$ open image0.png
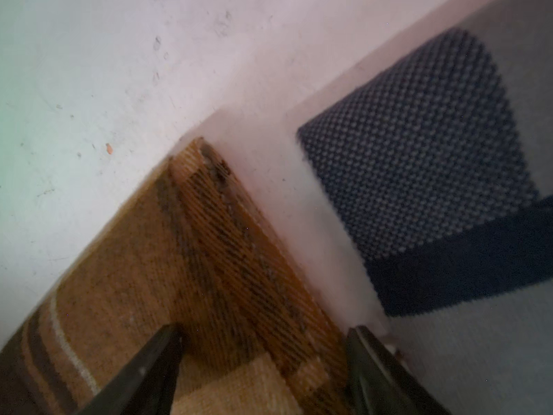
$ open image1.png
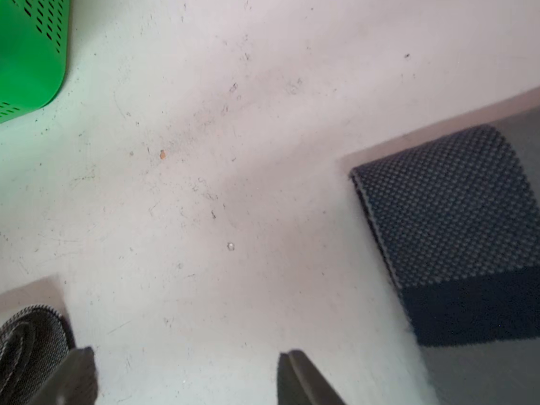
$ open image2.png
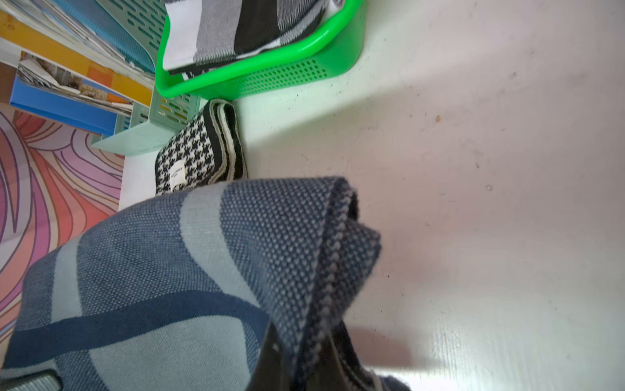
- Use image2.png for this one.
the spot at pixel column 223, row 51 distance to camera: 28.2 centimeters
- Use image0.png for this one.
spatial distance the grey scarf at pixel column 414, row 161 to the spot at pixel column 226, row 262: 7.4 centimeters
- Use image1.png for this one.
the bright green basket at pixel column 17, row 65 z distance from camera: 19.0 centimeters
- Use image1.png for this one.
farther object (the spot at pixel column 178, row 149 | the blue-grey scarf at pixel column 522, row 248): the spot at pixel column 178, row 149
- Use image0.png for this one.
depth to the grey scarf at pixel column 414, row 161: 7.6 centimeters
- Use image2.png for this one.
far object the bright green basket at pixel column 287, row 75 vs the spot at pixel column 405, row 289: the bright green basket at pixel column 287, row 75
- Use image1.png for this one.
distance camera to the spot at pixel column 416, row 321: 15.2 centimeters
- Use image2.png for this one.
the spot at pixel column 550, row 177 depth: 17.7 centimeters
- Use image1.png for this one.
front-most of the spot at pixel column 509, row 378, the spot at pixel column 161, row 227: the spot at pixel column 509, row 378
